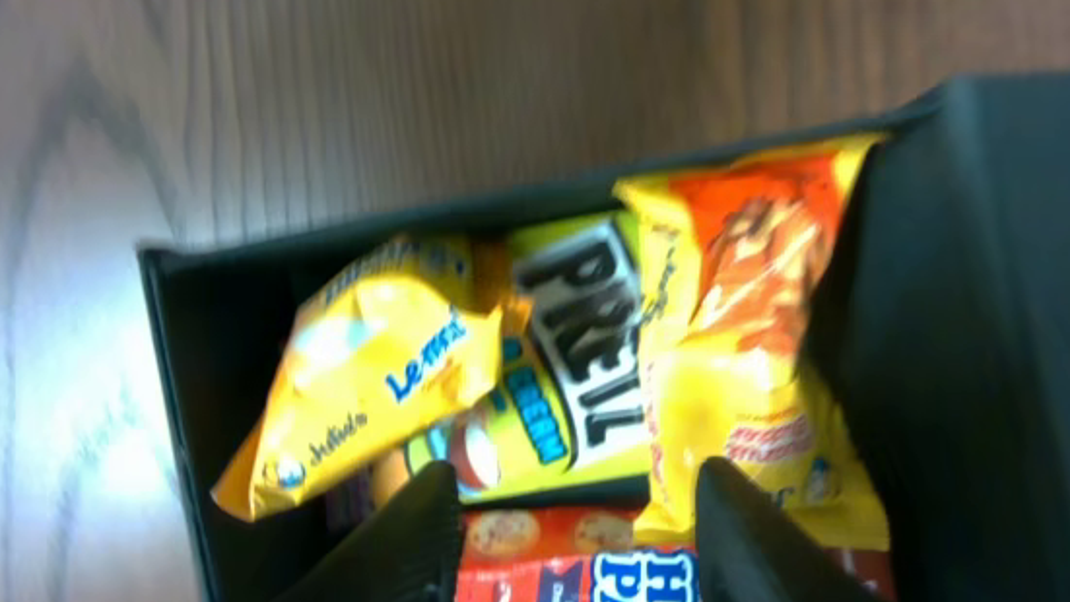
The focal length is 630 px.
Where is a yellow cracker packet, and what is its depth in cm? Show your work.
Pixel: (391, 358)
Endpoints: (310, 300), (396, 446)
Size in pixels = sqrt((396 - 310)^2 + (446 - 300)^2) = 169 px
Actual size: about 4.0 cm
Distance = focal length * actual size / size in pixels = 630 * 4.0 / 169 = 14.9 cm
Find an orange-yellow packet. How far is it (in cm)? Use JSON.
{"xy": [740, 220], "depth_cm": 14.7}
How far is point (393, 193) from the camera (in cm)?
21.7
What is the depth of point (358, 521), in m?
0.184
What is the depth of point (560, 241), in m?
0.184
